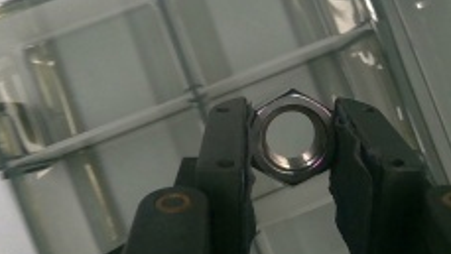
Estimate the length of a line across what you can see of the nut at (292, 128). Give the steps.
Real size ≈ 2.1 cm
Edges: (292, 91), (292, 184)
Size in the image = 184 − 91 = 93 px
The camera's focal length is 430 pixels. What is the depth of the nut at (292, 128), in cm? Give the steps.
Distance = focal length × real size / size in the image = 430 × 2.1 / 93 = 9.7 cm
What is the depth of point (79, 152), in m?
0.176
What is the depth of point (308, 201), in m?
0.182
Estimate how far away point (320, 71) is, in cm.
18.4
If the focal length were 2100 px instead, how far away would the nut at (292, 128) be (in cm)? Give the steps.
Distance = focal length × real size / size in the image = 2100 × 2.1 / 93 = 47.4 cm
